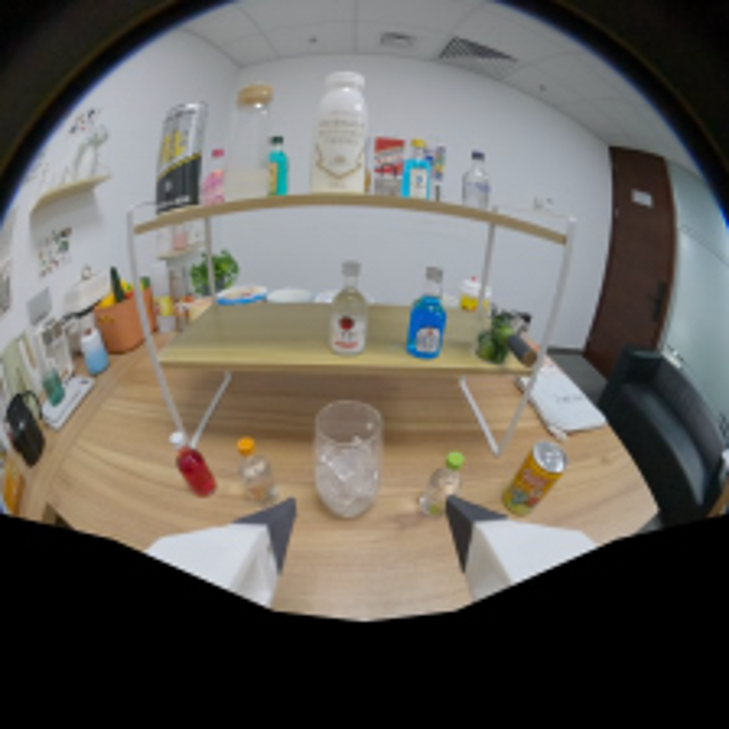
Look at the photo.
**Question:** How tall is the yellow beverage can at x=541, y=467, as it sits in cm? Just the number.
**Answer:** 9.5

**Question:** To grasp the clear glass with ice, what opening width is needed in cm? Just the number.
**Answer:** 5.7

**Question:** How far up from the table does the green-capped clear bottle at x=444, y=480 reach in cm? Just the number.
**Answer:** 9.9

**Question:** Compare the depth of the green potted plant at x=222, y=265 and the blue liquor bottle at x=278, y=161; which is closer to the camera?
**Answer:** blue liquor bottle

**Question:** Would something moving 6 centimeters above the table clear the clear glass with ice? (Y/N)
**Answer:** N

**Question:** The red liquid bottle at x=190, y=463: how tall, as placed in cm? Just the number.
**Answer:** 9.8

